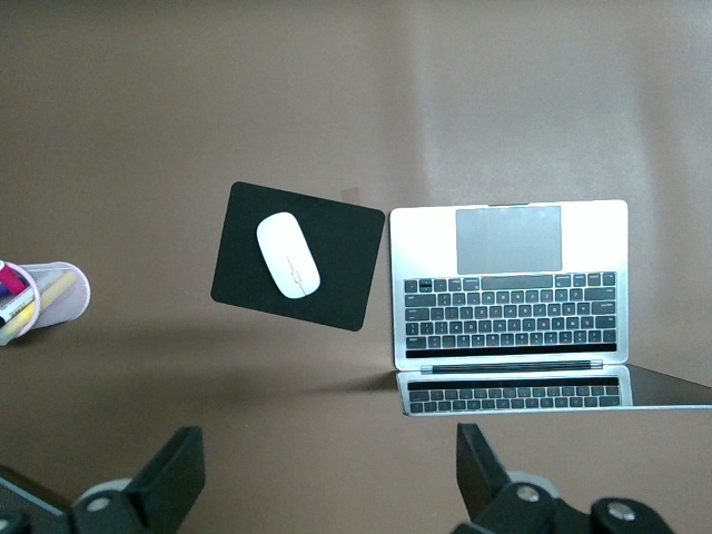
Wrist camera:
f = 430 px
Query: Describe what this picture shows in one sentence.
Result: An open silver laptop, a white mouse on a dark mouse pad and a white cup of pens and markers sit on a plain brownish surface, with black gripper fingers at the bottom edge.
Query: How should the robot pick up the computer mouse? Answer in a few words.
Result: Grip it gently by its sides.
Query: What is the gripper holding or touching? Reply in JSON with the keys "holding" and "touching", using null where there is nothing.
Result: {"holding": null, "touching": null}
Query: Please determine how far apart the spot at pixel (240,464) and the laptop @ (510,315) are.
Result: 0.409 m
Query: Looking at this photo, what's the depth of the laptop @ (510,315)?
Result: 0.554 m
